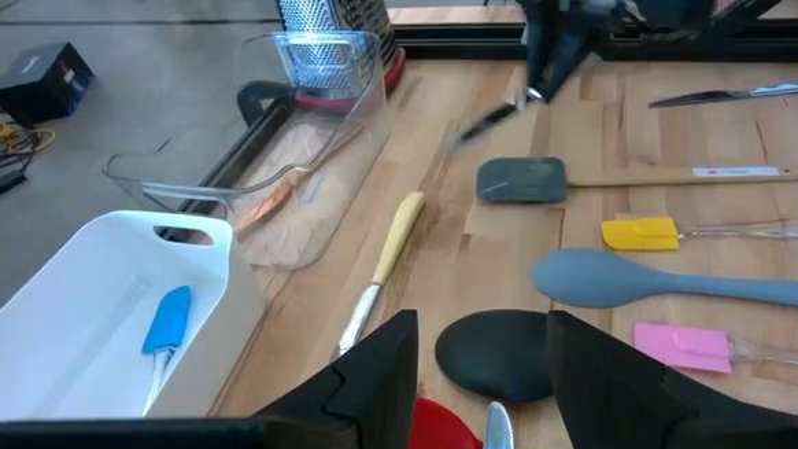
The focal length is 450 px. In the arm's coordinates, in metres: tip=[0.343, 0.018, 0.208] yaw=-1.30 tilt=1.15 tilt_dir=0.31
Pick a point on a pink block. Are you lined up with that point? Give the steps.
Pink block: at (682, 348)
Spot straight below the gripper: below the picture
Gap right in the picture ~ 0.139 m
Gap up in the picture ~ 0.107 m
Picture right, in the arm's axes = (cos(yaw), sin(yaw)) = (cos(-1.30), sin(-1.30)) = (0.267, -0.964)
Picture up, in the arm's axes = (-sin(yaw), cos(yaw)) = (0.964, 0.267)
Move = gap right * picture right + gap up * picture up = 0.139 * (0.267, -0.964) + 0.107 * (0.964, 0.267) = (0.140, -0.105) m
New position = tip + move = (0.343, 0.018) + (0.140, -0.105) = (0.483, -0.087) m
Length of the move = sqrt(0.140**2 + (-0.105)**2) = 0.175 m
Lined up (within 0.02 m)? 0.175 >= 0.02, so no
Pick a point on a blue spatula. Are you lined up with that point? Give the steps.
Blue spatula: at (169, 323)
Spot straight below the gripper: below the picture
Gap right in the picture ~ -0.257 m
Gap up in the picture ~ 0.156 m
Picture right, in the arm's axes = (cos(yaw), sin(yaw)) = (cos(-1.30), sin(-1.30)) = (0.267, -0.964)
Picture up, in the arm's axes = (-sin(yaw), cos(yaw)) = (0.964, 0.267)
Move = gap right * picture right + gap up * picture up = -0.257 * (0.267, -0.964) + 0.156 * (0.964, 0.267) = (0.082, 0.289) m
New position = tip + move = (0.343, 0.018) + (0.082, 0.289) = (0.425, 0.307) m
Length of the move = sqrt(0.082**2 + 0.289**2) = 0.300 m
Lined up (within 0.02 m)? 0.300 >= 0.02, so no
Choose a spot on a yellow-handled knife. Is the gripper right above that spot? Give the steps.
Yellow-handled knife: at (391, 240)
Spot straight below the gripper: below the picture
Gap right in the picture ~ -0.072 m
Gap up in the picture ~ 0.226 m
Picture right, in the arm's axes = (cos(yaw), sin(yaw)) = (cos(-1.30), sin(-1.30)) = (0.267, -0.964)
Picture up, in the arm's axes = (-sin(yaw), cos(yaw)) = (0.964, 0.267)
Move = gap right * picture right + gap up * picture up = -0.072 * (0.267, -0.964) + 0.226 * (0.964, 0.267) = (0.199, 0.130) m
New position = tip + move = (0.343, 0.018) + (0.199, 0.130) = (0.542, 0.148) m
Length of the move = sqrt(0.199**2 + 0.130**2) = 0.238 m
Lined up (within 0.02 m)? 0.238 >= 0.02, so no
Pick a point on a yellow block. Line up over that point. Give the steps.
Yellow block: at (641, 235)
Spot straight below the gripper: below the picture
Gap right in the picture ~ 0.141 m
Gap up in the picture ~ 0.212 m
Picture right, in the arm's axes = (cos(yaw), sin(yaw)) = (cos(-1.30), sin(-1.30)) = (0.267, -0.964)
Picture up, in the arm's axes = (-sin(yaw), cos(yaw)) = (0.964, 0.267)
Move = gap right * picture right + gap up * picture up = 0.141 * (0.267, -0.964) + 0.212 * (0.964, 0.267) = (0.242, -0.079) m
New position = tip + move = (0.343, 0.018) + (0.242, -0.079) = (0.585, -0.061) m
Length of the move = sqrt(0.242**2 + (-0.079)**2) = 0.255 m
Lined up before the move (within 0.02 m)? 0.255 >= 0.02, so no
